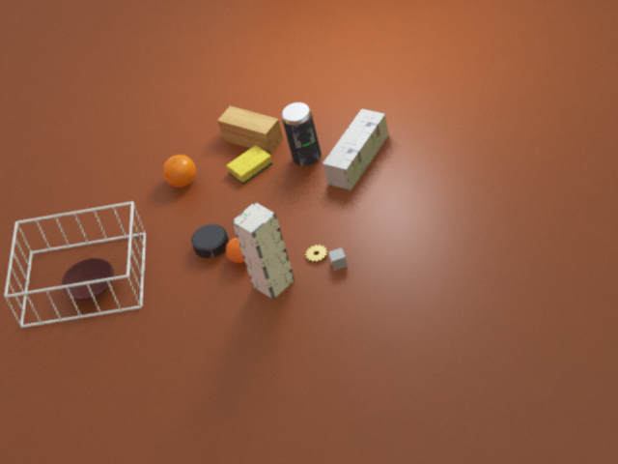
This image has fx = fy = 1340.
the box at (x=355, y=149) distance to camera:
10.5 ft
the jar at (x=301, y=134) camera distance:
10.5 ft
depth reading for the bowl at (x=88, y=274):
10.4 ft
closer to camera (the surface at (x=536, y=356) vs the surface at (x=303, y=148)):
the surface at (x=536, y=356)
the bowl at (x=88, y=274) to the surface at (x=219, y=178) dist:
1.3 ft
